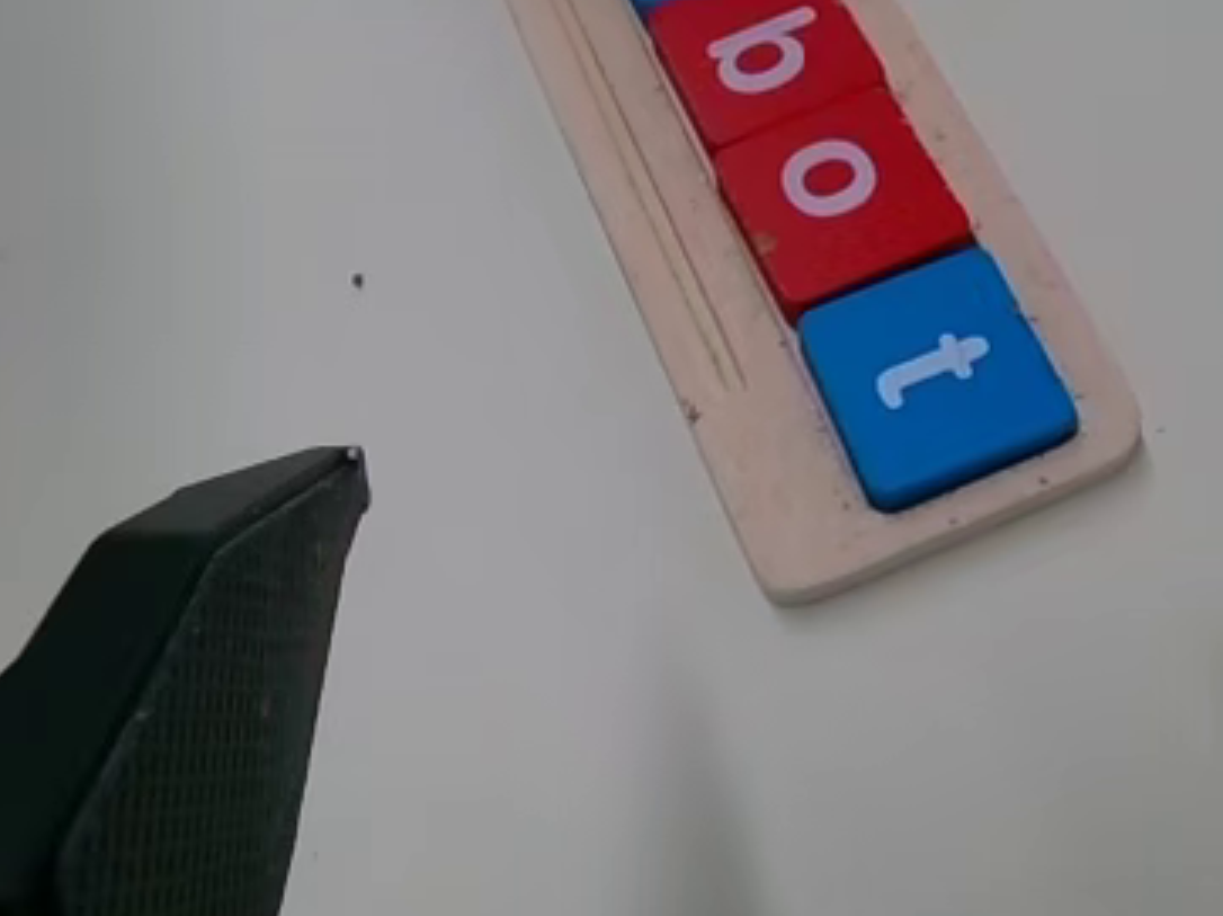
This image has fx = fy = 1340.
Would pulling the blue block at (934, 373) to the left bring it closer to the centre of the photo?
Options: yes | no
yes
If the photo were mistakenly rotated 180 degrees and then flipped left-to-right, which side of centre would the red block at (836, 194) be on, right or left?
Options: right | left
right
